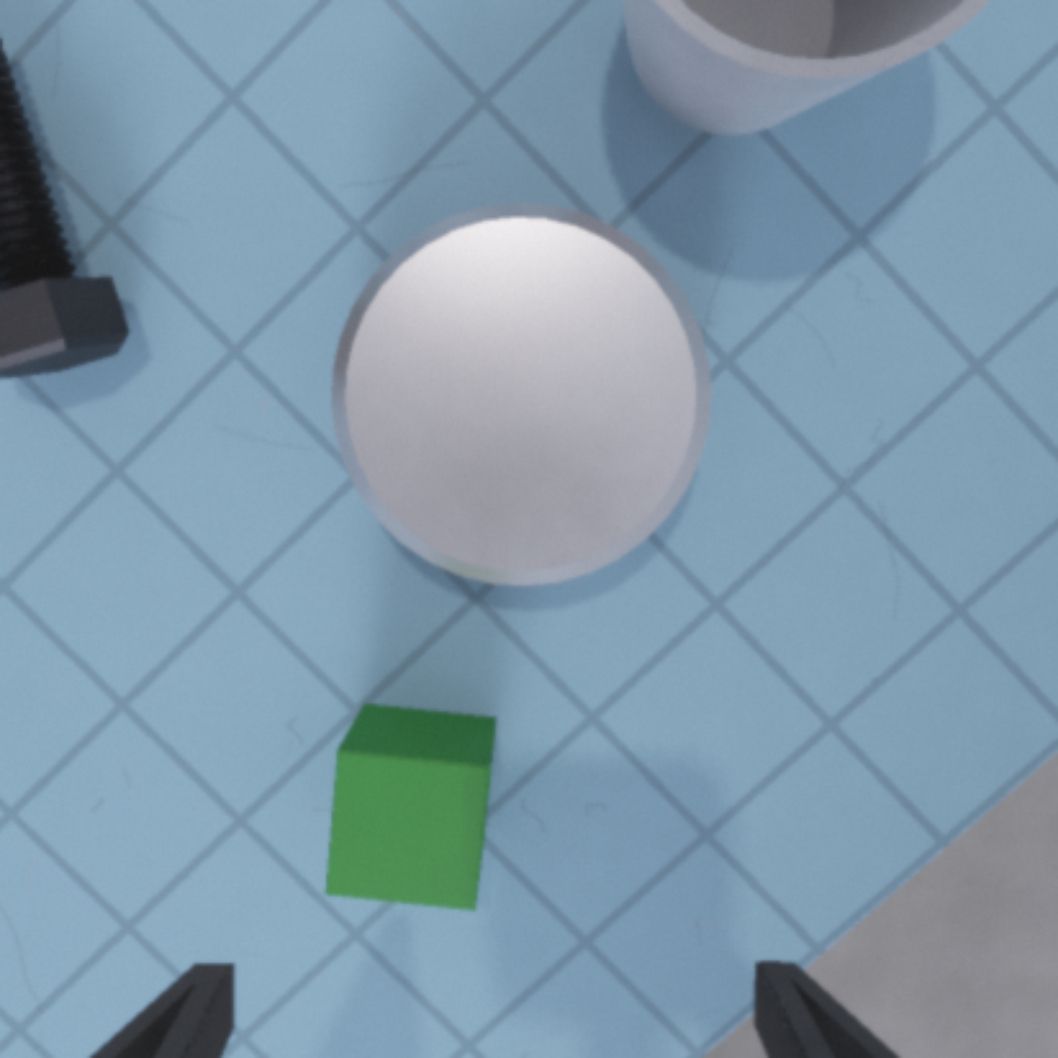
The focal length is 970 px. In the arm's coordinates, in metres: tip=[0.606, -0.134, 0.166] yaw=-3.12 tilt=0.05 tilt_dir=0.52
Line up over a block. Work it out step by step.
Block: at (412, 807)
Where the gripper would land: (520, 665)
Error right in the picture ≈ -0.024 m
Error up in the picture ≈ -0.023 m
Picture right, in the arm's axes = (cos(yaw), sin(yaw)) = (cos(-3.12), sin(-3.12)) = (-1.000, -0.022)
Picture up, in the arm's axes = (-sin(yaw), cos(yaw)) = (0.022, -1.000)
Move = error right * picture right + error up * picture up = -0.024 * (-1.000, -0.022) + (-0.023) * (0.022, -1.000) = (0.023, 0.024) m
Goal = tip + move = (0.606, -0.134) + (0.023, 0.024) = (0.629, -0.110) m
Length of the move = sqrt(0.023^2 + 0.024^2) = 0.033 m
Lined up already (within 0.02 m)? 0.033 >= 0.02, so no
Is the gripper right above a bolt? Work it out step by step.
Bolt: at (11, 211)
Where the gripper would land: (520, 665)
Error right in the picture ≈ -0.117 m
Error up in the picture ≈ 0.113 m
Picture right, in the arm's axes = (cos(yaw), sin(yaw)) = (cos(-3.12), sin(-3.12)) = (-1.000, -0.022)
Picture up, in the arm's axes = (-sin(yaw), cos(yaw)) = (0.022, -1.000)
Move = error right * picture right + error up * picture up = -0.117 * (-1.000, -0.022) + 0.113 * (0.022, -1.000) = (0.119, -0.110) m
Goal = tip + move = (0.606, -0.134) + (0.119, -0.110) = (0.725, -0.244) m
Length of the move = sqrt(0.119^2 + (-0.110)^2) = 0.162 m
Lined up (within 0.02 m)? 0.162 >= 0.02, so no
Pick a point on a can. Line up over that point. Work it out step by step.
Can: at (520, 394)
Where the gripper would land: (520, 665)
Error right in the picture ≈ 0.001 m
Error up in the picture ≈ 0.071 m
Picture right, in the arm's axes = (cos(yaw), sin(yaw)) = (cos(-3.12), sin(-3.12)) = (-1.000, -0.022)
Picture up, in the arm's axes = (-sin(yaw), cos(yaw)) = (0.022, -1.000)
Move = error right * picture right + error up * picture up = 0.001 * (-1.000, -0.022) + 0.071 * (0.022, -1.000) = (0.001, -0.071) m
Goal = tip + move = (0.606, -0.134) + (0.001, -0.071) = (0.607, -0.205) m
Length of the move = sqrt(0.001^2 + (-0.071)^2) = 0.071 m
Lined up already (within 0.02 m)? 0.071 >= 0.02, so no
